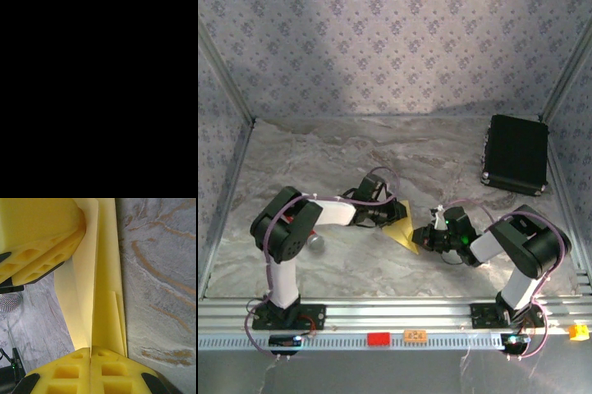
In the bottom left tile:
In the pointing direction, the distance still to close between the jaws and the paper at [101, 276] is 17 mm.
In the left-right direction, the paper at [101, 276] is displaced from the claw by 6 mm to the right.
